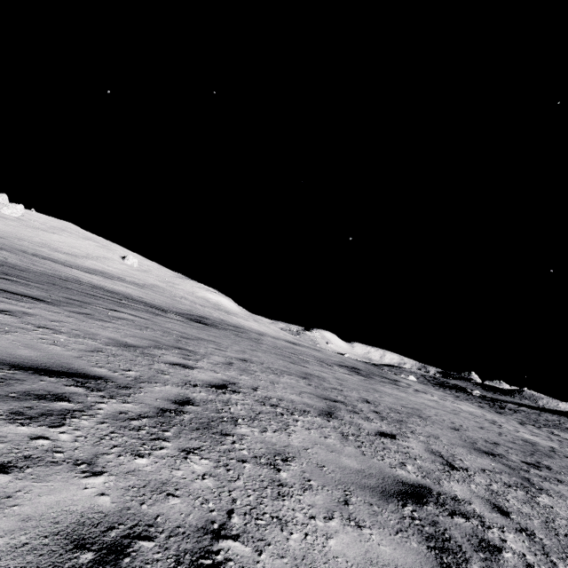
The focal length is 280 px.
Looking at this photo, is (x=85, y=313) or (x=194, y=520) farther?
(x=85, y=313)

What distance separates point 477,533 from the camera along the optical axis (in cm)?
270

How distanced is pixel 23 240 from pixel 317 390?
59.6m

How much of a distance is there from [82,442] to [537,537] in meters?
4.61

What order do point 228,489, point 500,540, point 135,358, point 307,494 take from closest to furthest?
1. point 228,489
2. point 307,494
3. point 500,540
4. point 135,358

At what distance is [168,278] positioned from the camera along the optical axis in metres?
74.4

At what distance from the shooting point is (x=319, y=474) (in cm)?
282

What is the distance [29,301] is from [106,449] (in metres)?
6.72

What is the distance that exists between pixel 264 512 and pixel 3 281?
10.5 m

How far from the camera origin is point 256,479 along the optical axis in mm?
2340

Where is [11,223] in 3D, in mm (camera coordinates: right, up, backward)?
(-52530, 11740, -54844)

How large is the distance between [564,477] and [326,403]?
6586 mm

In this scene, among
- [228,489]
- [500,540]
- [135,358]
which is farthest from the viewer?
[135,358]

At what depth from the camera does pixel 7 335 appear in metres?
3.84

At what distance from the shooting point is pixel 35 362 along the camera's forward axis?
10.6 feet

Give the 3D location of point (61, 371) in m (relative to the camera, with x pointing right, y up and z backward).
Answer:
(-2.52, -0.99, -3.22)

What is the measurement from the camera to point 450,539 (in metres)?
2.44

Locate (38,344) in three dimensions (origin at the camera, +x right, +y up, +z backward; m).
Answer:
(-3.34, -0.83, -3.87)

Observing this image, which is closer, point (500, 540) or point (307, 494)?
point (307, 494)

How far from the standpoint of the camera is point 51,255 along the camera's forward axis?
43.5 m

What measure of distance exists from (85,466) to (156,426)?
2.87 feet

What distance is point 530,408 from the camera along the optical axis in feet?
202

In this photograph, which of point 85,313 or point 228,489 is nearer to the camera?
point 228,489
